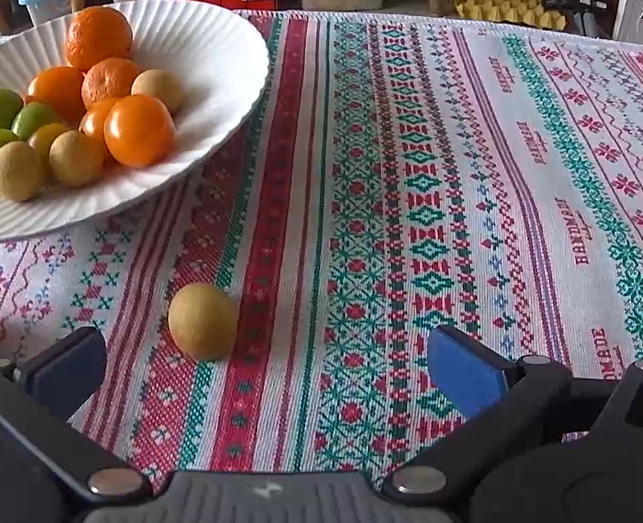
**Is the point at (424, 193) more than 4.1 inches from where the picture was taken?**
Yes.

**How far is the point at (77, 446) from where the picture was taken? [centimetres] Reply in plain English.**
The distance between the lens and the point at (77, 446) is 6 centimetres.

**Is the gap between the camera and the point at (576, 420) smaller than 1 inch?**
No.

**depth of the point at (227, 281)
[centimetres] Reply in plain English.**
The camera sees the point at (227, 281) at a depth of 20 centimetres.

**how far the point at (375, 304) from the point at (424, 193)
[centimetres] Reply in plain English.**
The point at (375, 304) and the point at (424, 193) are 6 centimetres apart.

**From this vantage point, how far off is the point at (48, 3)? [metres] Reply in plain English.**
The z-distance from the camera to the point at (48, 3) is 1.01 metres.

